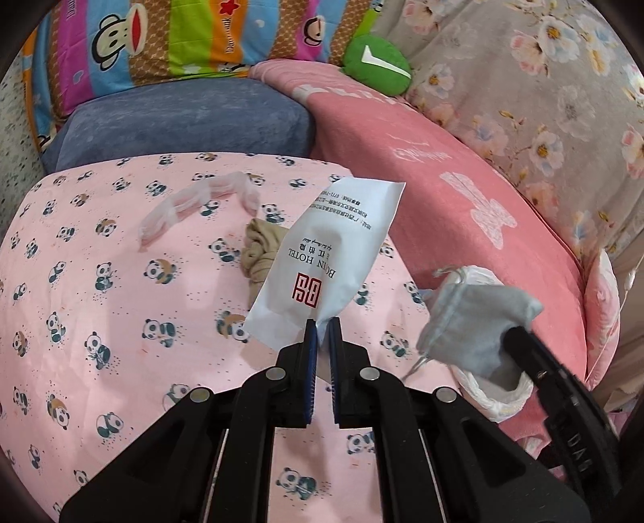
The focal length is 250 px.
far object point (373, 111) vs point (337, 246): point (373, 111)
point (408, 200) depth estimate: 49.2 cm
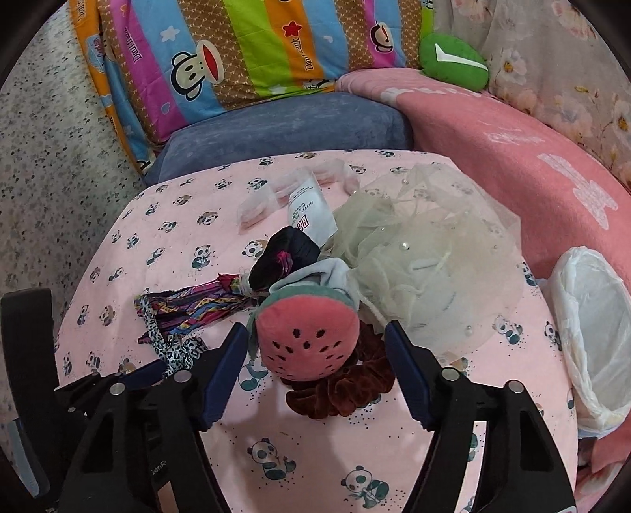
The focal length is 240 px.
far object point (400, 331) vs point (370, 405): point (370, 405)
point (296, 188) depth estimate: 30.2 cm
